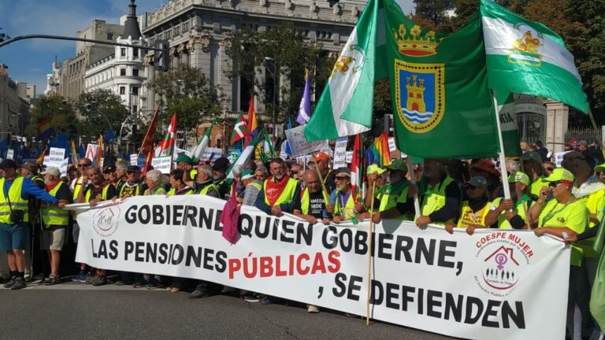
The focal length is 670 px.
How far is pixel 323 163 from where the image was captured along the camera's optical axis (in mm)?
10750

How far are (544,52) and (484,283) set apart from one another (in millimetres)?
2374

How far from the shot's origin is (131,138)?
1943 inches

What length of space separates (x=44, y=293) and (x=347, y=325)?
13.5 feet

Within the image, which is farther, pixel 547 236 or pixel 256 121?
pixel 256 121

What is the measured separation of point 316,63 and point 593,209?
1481 inches

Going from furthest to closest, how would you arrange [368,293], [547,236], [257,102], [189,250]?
[257,102], [189,250], [368,293], [547,236]

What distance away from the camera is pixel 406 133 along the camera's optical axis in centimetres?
676

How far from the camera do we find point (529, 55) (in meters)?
6.71

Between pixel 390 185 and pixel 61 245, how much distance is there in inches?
194

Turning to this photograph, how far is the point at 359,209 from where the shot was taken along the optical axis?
7.65m

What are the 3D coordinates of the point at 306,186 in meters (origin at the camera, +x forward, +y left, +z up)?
(8.30, -0.05, -0.20)

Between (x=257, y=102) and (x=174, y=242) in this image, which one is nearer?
(x=174, y=242)

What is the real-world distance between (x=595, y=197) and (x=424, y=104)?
1.84 meters

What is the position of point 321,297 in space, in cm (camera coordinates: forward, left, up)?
(753, -22, -143)

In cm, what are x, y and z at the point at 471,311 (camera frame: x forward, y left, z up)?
(643, -161, -135)

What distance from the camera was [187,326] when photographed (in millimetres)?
6992

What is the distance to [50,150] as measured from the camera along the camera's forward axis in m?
14.7

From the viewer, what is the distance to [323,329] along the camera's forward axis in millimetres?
6934

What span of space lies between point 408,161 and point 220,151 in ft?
42.8

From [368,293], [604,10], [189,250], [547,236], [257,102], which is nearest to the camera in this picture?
[547,236]

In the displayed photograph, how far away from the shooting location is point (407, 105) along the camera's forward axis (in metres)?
6.79

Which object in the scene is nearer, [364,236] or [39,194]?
[364,236]
